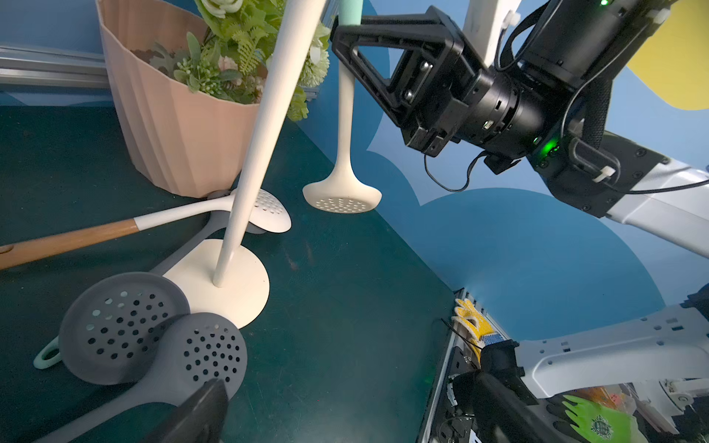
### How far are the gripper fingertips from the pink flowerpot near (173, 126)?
It measures 33.8 cm.

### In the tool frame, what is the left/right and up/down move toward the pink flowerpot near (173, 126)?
It's 20.9 cm to the left and 6.7 cm up in the gripper's frame.

